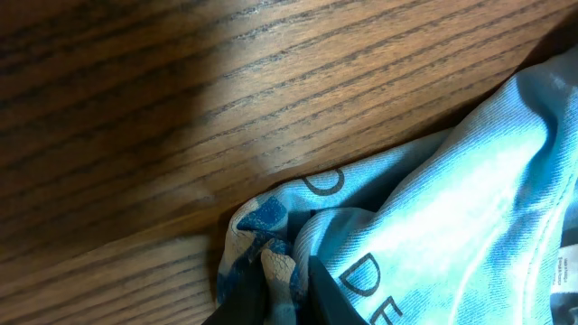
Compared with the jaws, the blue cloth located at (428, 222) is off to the right.
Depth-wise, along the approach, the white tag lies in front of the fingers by 27 millimeters.
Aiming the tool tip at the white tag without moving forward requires 130 millimeters to the right and 40 millimeters down.
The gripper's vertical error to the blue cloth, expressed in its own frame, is 5 millimeters up.
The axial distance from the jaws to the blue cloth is 17 millimeters.
